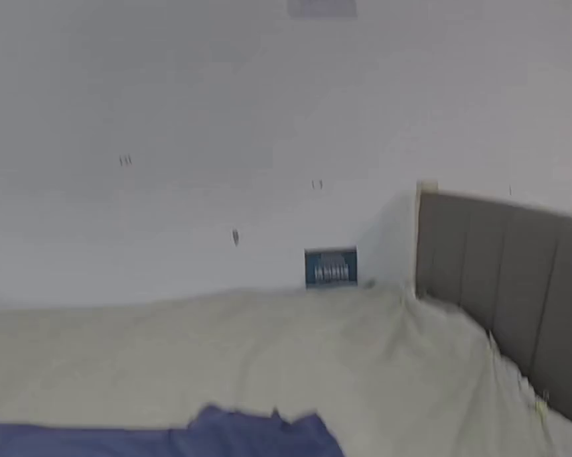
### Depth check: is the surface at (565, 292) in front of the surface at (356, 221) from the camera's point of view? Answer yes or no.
yes

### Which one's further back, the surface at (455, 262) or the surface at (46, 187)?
Of the pair the surface at (455, 262) and the surface at (46, 187), the one farther out is the surface at (46, 187).

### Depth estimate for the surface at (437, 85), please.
The estimated depth of the surface at (437, 85) from the camera is 1221 mm.

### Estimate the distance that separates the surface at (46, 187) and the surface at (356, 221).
The estimated distance from the surface at (356, 221) to the surface at (46, 187) is 1068 mm.

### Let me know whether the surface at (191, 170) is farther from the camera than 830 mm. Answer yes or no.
yes

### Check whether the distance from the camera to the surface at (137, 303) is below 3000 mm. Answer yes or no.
yes

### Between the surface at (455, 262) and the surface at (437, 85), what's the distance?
Taking depth into account, the surface at (455, 262) and the surface at (437, 85) are 678 mm apart.

